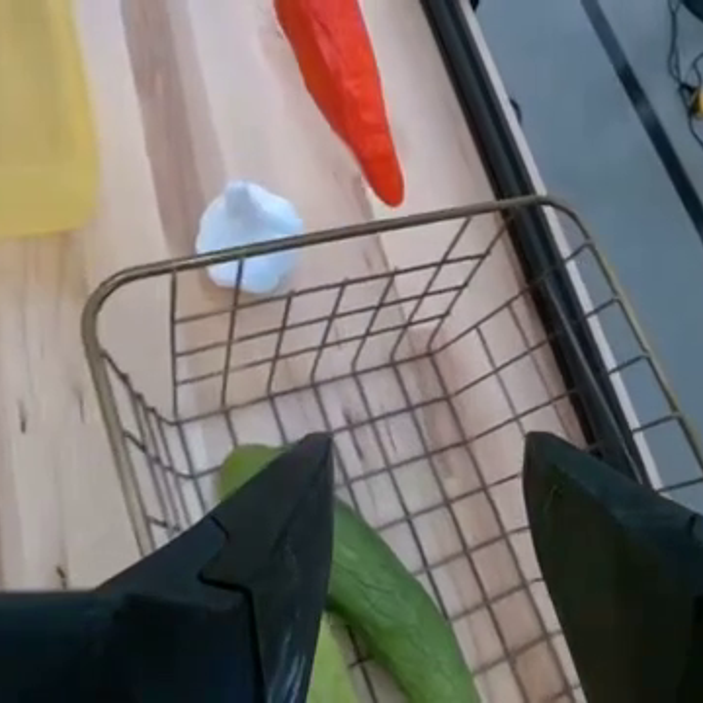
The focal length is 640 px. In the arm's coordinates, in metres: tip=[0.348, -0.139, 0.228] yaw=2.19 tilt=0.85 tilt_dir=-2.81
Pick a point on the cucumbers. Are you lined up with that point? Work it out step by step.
Cucumbers: pixel (362, 575)
Spot straight below the gripper: (243, 589)
Error right in the image ≈ 0.047 m
Error up in the image ≈ 0.004 m
Image right, in the arm's axes = (cos(yaw), sin(yaw)) = (cos(2.19), sin(2.19)) = (-0.580, 0.814)
Image up, in the arm's axes = (-sin(yaw), cos(yaw)) = (-0.814, -0.580)
Move = error right · image right + error up · image up = 0.047 · (-0.580, 0.814) + 0.004 · (-0.814, -0.580) = (-0.031, 0.036) m
New position = tip + move = (0.348, -0.139) + (-0.031, 0.036) = (0.317, -0.103) m
Length of the move = √((-0.031)² + 0.036²) = 0.048 m
Lined up (within 0.02 m)? 0.048 ≥ 0.02, so no
